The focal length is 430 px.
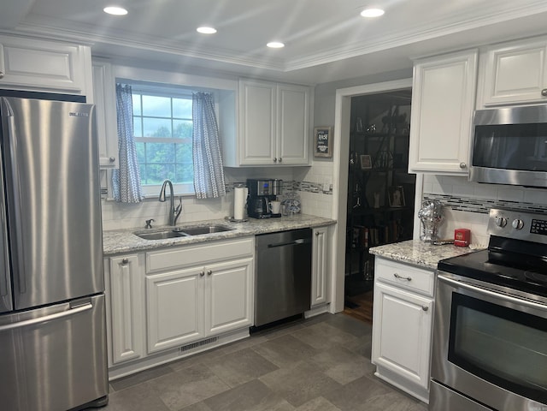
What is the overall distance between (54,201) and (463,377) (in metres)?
2.41

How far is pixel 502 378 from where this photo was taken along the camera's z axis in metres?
2.18

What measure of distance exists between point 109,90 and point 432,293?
99.3 inches

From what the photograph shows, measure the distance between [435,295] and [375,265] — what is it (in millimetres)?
470

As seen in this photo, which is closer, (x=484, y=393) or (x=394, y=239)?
(x=484, y=393)

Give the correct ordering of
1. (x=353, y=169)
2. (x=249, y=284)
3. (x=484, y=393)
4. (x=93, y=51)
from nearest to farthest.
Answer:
1. (x=484, y=393)
2. (x=93, y=51)
3. (x=249, y=284)
4. (x=353, y=169)

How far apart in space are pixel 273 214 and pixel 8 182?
2319 mm

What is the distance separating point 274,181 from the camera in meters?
4.04

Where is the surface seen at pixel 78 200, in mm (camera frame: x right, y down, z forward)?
(-1076, -26, 2344)

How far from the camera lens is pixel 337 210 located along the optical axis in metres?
3.96

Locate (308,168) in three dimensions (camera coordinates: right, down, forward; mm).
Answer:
(346, -372, 4254)

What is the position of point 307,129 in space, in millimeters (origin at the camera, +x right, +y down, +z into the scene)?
(328, -734, 4129)

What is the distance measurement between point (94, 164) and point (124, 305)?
100 centimetres

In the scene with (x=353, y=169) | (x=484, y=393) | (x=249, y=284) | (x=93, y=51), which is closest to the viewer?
(x=484, y=393)

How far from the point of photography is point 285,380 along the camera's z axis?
2.90 meters

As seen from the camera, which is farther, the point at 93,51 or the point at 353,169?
the point at 353,169

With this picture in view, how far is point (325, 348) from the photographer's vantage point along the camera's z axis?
3.38 m

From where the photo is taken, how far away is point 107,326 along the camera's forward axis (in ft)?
9.13

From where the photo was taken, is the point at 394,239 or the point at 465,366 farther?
the point at 394,239

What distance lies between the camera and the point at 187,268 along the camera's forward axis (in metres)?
3.11

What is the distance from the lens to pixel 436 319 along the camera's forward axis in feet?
8.05

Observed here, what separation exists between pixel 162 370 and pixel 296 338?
110 centimetres

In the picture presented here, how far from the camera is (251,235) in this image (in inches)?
135
